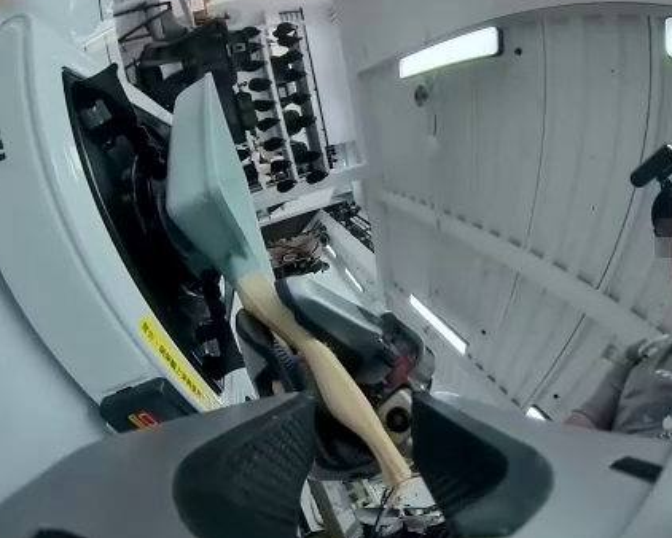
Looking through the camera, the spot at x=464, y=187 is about 227.5 cm away.
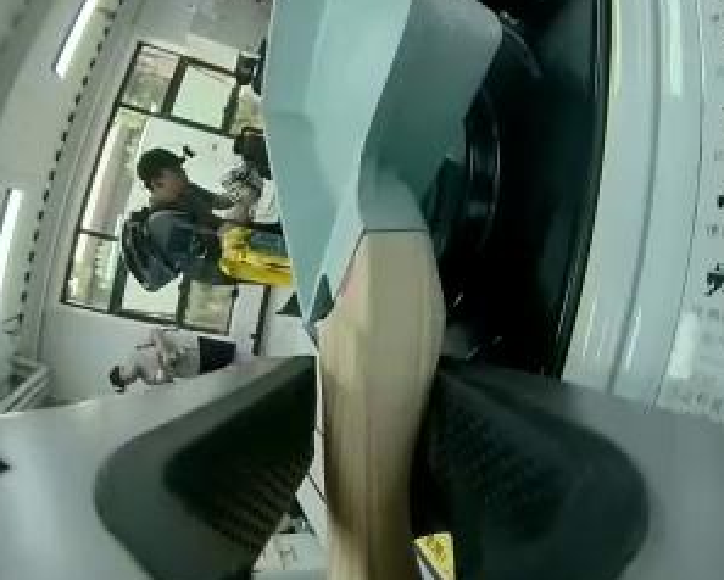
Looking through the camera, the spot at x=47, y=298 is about 387.3 cm away.
